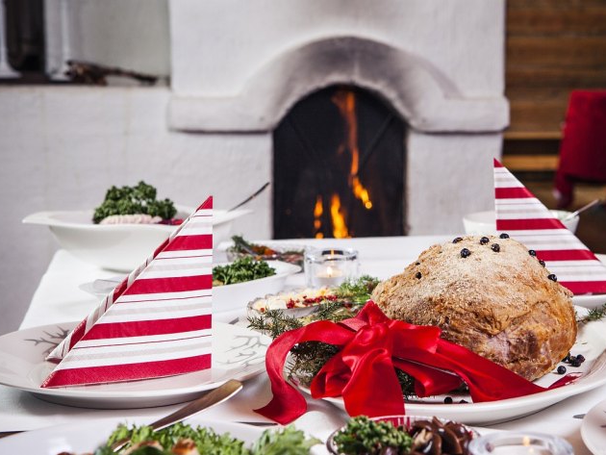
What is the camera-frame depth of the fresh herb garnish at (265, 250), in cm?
159.0
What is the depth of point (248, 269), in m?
1.299
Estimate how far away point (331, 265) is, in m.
1.343
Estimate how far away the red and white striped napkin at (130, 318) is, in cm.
86.0
